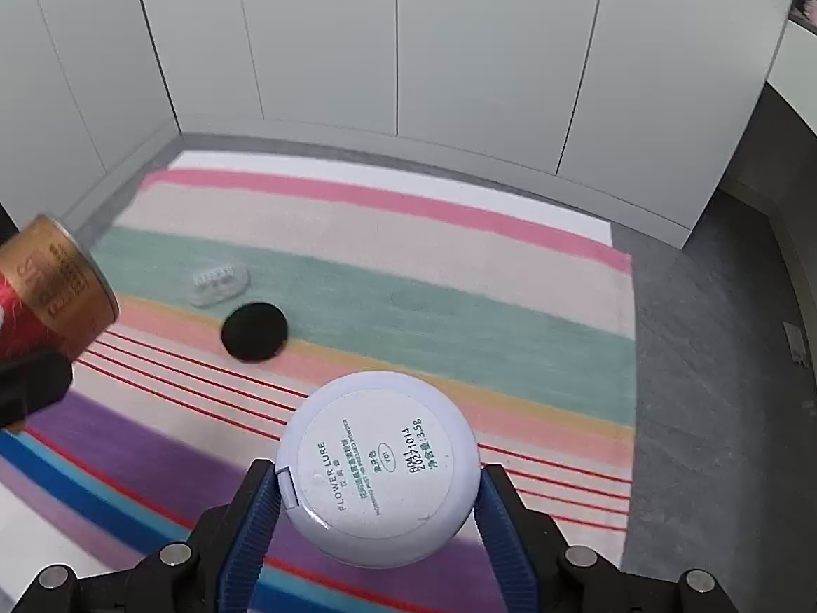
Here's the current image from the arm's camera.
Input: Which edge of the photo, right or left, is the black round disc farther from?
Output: Right
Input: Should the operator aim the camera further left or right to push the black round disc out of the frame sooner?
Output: Right
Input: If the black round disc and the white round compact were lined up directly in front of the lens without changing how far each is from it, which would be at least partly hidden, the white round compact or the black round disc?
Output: The black round disc
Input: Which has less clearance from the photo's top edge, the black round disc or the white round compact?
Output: The black round disc
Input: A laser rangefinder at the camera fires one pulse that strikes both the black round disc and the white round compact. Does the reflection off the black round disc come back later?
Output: Yes
